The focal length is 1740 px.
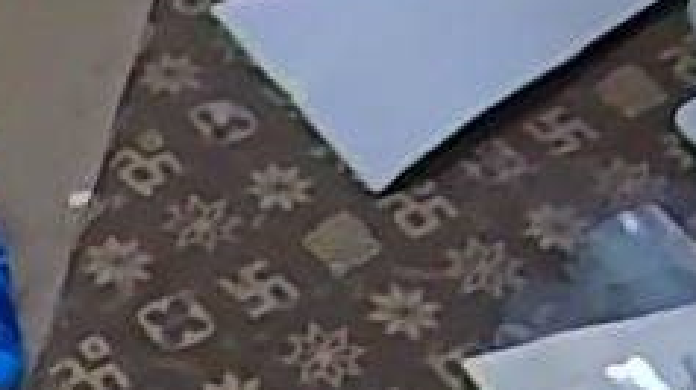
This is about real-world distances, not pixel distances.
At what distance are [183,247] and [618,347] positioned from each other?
0.143 meters

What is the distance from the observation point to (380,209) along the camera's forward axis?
582 millimetres

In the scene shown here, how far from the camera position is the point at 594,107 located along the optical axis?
0.614 m

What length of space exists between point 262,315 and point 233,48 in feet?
0.417

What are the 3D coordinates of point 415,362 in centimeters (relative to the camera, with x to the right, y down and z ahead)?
(2.1, 5.2, 53.7)

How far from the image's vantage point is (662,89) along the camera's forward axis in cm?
62.4

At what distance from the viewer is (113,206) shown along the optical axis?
1.879ft

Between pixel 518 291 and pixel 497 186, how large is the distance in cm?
5.2

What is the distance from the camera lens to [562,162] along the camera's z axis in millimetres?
604

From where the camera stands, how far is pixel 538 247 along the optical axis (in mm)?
573

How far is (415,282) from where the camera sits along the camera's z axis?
0.559m

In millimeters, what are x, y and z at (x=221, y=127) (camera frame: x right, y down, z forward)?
(-44, -23, 603)

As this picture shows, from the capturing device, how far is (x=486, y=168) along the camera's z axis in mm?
599

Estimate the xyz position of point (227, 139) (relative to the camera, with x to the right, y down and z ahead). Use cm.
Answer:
(-4.2, -1.9, 60.0)

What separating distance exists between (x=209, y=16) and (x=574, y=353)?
0.654ft

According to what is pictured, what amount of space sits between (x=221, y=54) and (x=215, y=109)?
0.104 feet

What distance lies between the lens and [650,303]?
21.82 inches

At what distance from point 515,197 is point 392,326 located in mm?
75
